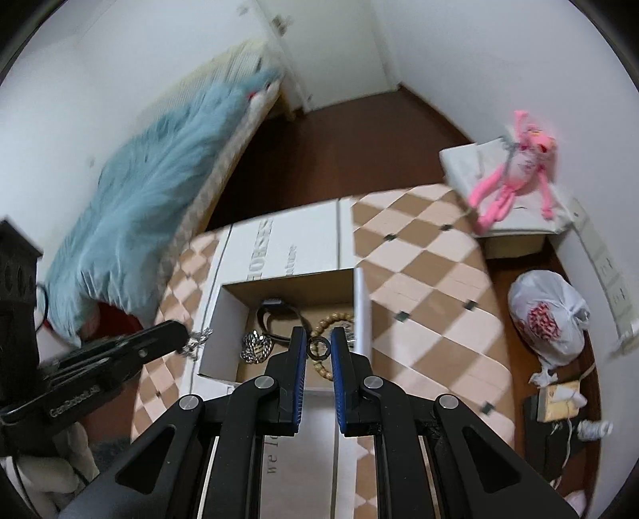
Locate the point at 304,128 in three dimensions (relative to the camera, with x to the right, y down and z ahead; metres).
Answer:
(-0.106, -1.175, 1.778)

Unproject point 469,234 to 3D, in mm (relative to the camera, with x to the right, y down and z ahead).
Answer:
(212, -51, 294)

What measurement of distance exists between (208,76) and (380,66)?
151.7 centimetres

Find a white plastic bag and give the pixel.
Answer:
(551, 315)

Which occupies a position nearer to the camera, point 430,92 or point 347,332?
point 347,332

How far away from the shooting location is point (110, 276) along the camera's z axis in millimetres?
395

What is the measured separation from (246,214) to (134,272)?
3.106 feet

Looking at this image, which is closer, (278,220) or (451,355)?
(451,355)

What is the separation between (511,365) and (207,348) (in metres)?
0.73

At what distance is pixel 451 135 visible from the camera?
1143mm

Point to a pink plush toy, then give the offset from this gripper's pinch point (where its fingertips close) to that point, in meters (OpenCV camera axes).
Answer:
(515, 172), offset (0.587, -0.332, 0.382)

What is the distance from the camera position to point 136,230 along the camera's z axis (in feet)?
1.47

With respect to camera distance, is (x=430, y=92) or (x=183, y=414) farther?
(x=430, y=92)

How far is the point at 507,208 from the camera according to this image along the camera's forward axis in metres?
0.54

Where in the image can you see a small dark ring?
(318, 347)

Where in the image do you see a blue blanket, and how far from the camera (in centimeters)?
[152, 176], 62.9 centimeters

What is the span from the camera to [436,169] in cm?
102.6

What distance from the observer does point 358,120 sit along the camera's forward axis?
5.132 feet

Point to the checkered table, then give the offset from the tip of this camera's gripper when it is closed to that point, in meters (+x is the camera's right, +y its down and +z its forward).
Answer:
[431, 288], offset (0.135, -0.017, 0.143)

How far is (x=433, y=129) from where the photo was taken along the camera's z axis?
1.23 meters

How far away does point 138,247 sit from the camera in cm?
44.3

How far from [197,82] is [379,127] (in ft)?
5.40

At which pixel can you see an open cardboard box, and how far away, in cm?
[218, 331], 27.6 cm
